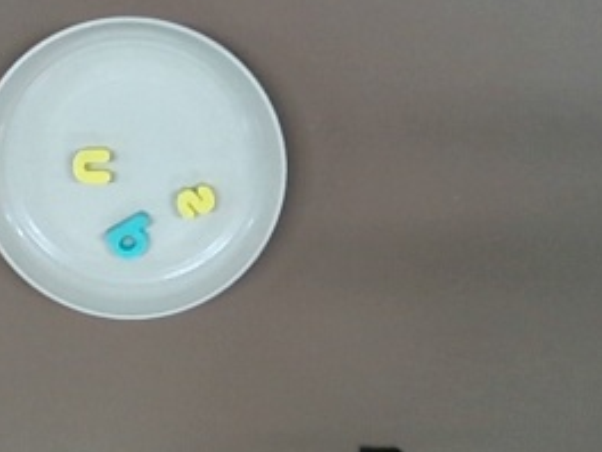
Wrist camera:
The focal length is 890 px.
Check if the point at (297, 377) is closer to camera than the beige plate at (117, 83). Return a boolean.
False
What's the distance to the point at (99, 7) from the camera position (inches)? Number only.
21.0
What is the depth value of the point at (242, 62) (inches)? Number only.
21.9
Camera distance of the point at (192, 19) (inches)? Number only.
21.4
